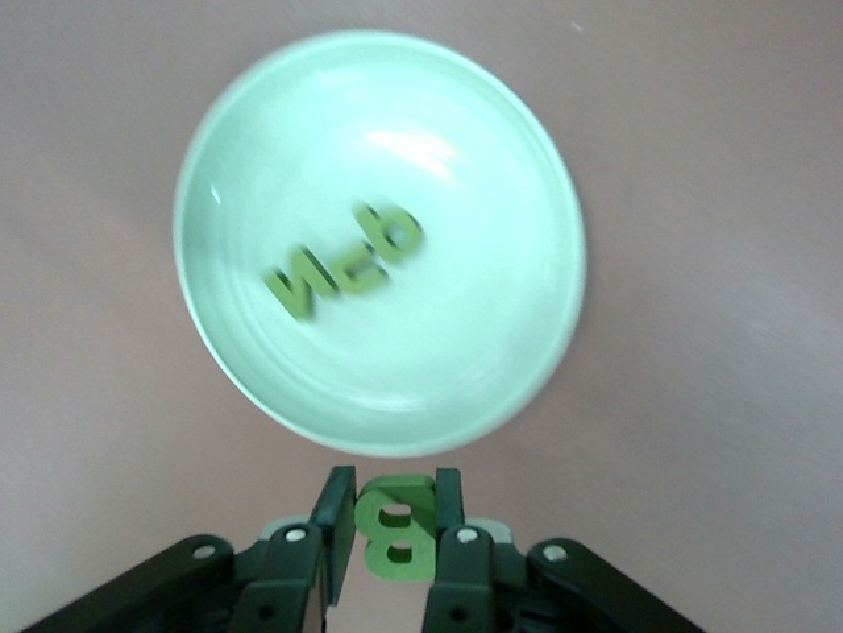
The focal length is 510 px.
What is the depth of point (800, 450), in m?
0.257
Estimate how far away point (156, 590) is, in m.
0.096
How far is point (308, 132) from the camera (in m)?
0.250
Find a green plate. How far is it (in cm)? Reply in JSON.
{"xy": [382, 240], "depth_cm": 25.4}
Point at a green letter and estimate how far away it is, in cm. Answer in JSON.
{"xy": [291, 290], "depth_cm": 27.2}
